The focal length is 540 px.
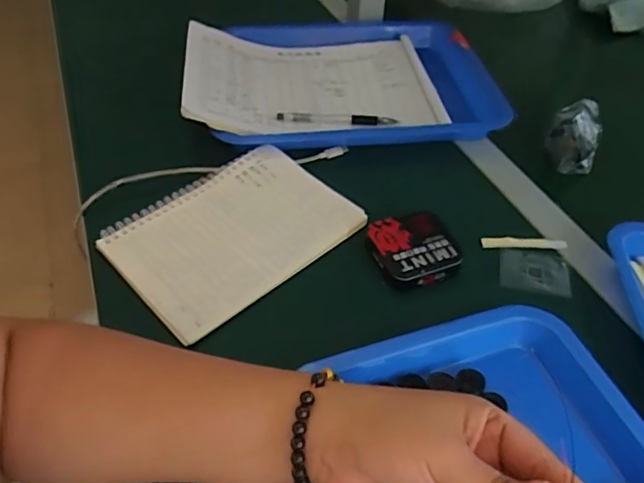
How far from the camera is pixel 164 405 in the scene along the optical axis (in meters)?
0.310

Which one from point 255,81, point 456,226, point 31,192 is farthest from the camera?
point 31,192

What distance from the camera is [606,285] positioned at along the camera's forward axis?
460 mm

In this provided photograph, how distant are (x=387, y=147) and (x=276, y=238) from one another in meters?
0.180

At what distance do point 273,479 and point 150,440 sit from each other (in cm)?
7.4

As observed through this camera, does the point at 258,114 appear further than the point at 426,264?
Yes

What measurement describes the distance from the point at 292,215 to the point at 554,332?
241 millimetres

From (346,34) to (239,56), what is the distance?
15.1cm

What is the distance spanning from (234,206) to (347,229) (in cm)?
11.0

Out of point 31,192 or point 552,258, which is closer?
point 552,258

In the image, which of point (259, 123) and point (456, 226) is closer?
point (456, 226)

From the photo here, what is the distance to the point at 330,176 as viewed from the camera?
560mm

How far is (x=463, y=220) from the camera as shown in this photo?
519 mm

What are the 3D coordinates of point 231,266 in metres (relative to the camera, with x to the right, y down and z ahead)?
(-0.078, 0.021, 0.466)

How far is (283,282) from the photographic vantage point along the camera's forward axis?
18.06 inches

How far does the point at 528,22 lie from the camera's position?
87.1 cm

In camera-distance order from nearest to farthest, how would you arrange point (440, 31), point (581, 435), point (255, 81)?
point (581, 435) < point (255, 81) < point (440, 31)

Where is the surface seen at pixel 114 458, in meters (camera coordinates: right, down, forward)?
(-0.122, 0.128, 0.320)

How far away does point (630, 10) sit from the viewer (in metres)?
0.831

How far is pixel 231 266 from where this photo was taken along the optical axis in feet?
1.528

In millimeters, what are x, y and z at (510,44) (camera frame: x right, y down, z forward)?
(314, -328, 905)

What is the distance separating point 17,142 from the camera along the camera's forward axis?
168.0 centimetres

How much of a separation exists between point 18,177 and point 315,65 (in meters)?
1.362
